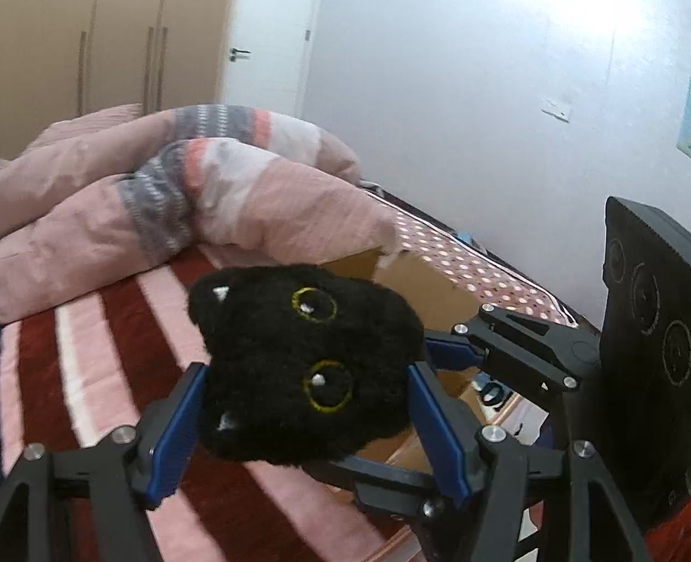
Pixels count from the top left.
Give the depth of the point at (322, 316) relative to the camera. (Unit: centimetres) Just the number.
12

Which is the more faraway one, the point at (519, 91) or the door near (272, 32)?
door near (272, 32)

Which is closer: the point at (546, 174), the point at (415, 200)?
point at (546, 174)

